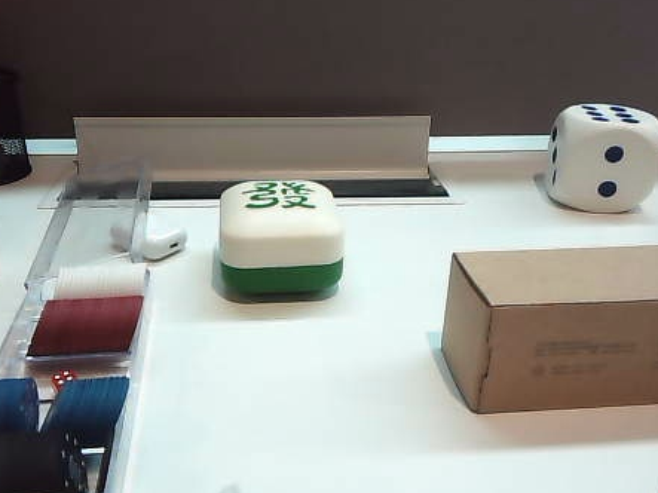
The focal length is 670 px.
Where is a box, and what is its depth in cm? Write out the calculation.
Pixel: (645, 322)
Edge pixels: (599, 249), (605, 405)
Span in pixels = sqrt((605 - 599)^2 + (405 - 249)^2) = 156 px
Actual span: about 8.8 cm
Distance = focal length * actual span / span in pixels = 670 * 8.8 / 156 = 37.8 cm
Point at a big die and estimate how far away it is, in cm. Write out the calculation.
Pixel: (605, 147)
Edge pixels: (598, 212), (610, 104)
Span in pixels = sqrt((610 - 598)^2 + (212 - 104)^2) = 109 px
Actual span: about 10.2 cm
Distance = focal length * actual span / span in pixels = 670 * 10.2 / 109 = 62.7 cm
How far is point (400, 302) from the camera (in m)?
0.471
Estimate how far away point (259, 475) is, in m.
0.324
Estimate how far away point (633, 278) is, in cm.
36.6
